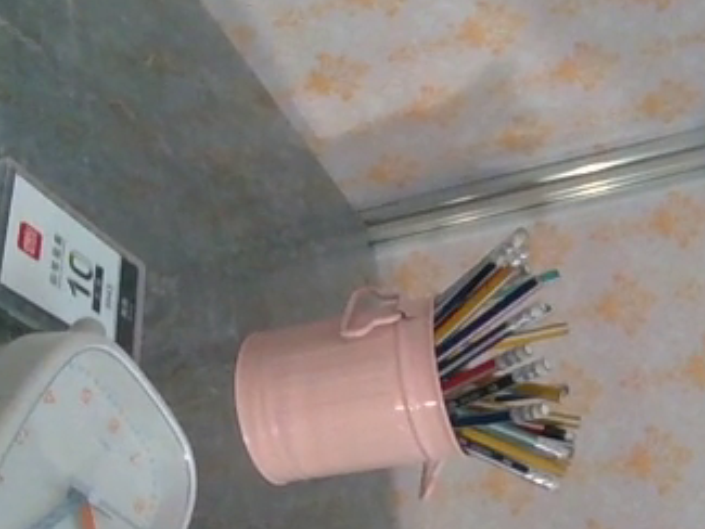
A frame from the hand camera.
Input: How much further away from here is the point at 558,24 than the white-and-black card at pixel 61,263? Reply in plain English.
Output: by 313 millimeters
Input: How much further away from here is the point at 424,155 than the white clock at pixel 40,501? Reply in plain English.
Output: by 527 millimeters
Input: How much further away from here is the point at 454,475 than the point at 5,191? Reply in plain English.
Output: by 433 millimeters
Input: How much further away from here is the point at 252,135 than the point at 528,289? Reply in plain English.
Output: by 173 millimeters
